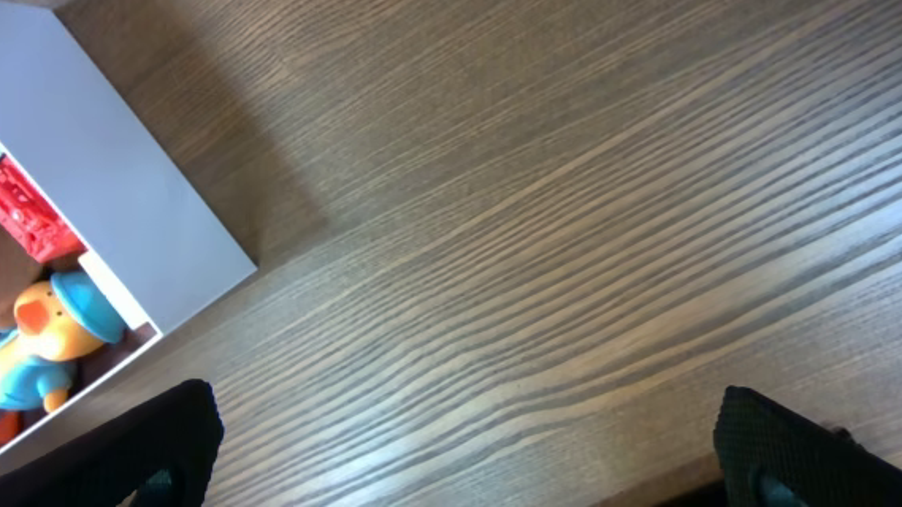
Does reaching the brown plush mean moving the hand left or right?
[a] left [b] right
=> [a] left
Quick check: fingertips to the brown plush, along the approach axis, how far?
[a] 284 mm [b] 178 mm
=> [b] 178 mm
